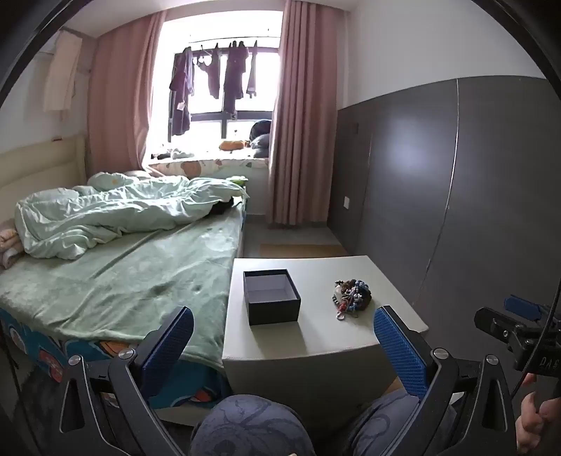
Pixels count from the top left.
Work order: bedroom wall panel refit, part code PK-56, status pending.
How far does the camera sit from the bed at [116, 280] (cm)?
46.3
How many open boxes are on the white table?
There is one open box on the white table.
In three-dimensional space, how far apart are the bed at [116, 280] and the spot at [428, 222] (cm)?
114.1
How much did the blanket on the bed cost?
Can't tell from the photo.
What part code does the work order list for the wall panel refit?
PK-56
How far is the spot at [125, 173] to the spot at [127, 109] (cm)?
64.2
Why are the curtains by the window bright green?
The curtains aren't bright green; they are a dusty pink.
